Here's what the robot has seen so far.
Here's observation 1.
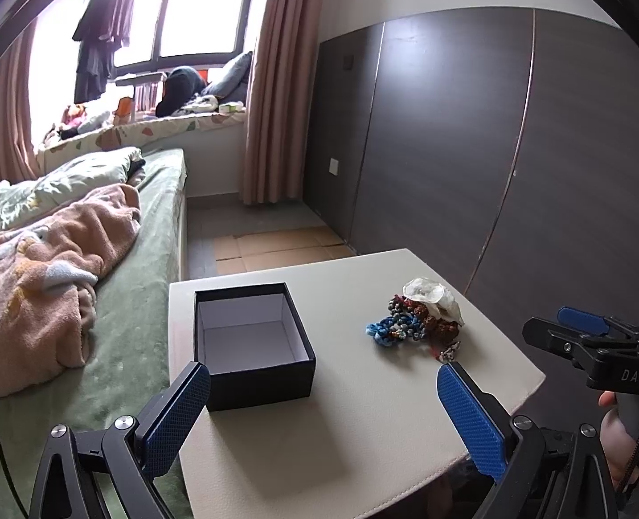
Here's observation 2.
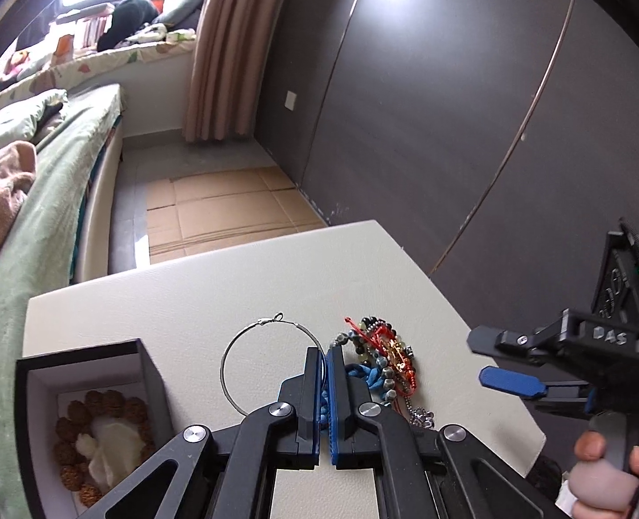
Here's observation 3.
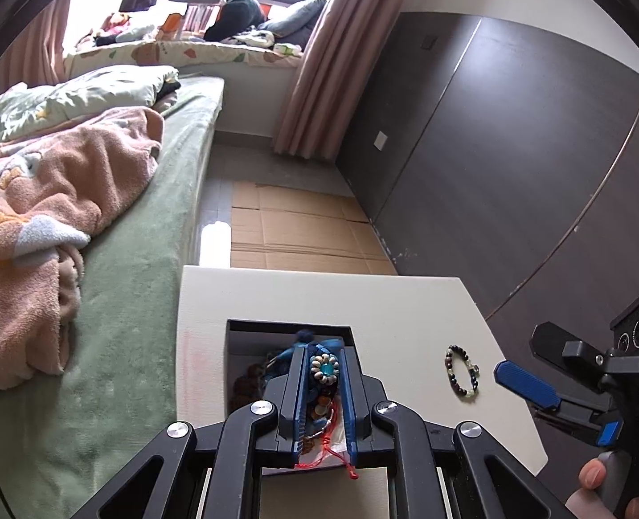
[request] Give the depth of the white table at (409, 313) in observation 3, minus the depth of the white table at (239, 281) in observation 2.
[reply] 10.2 cm
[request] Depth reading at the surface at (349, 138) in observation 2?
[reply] 89.5 cm
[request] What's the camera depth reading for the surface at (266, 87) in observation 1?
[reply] 137.1 cm
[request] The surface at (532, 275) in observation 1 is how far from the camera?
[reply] 56.7 cm
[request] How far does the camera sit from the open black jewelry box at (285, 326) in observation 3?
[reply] 21.2 cm
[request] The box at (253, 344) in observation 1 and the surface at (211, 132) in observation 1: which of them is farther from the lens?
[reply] the surface at (211, 132) in observation 1
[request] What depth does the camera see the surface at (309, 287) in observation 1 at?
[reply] 40.5 cm
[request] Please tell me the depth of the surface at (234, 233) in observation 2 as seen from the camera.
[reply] 95.8 cm
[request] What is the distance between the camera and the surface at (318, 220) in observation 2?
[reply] 112.0 cm
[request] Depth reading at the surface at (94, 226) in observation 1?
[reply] 38.0 cm
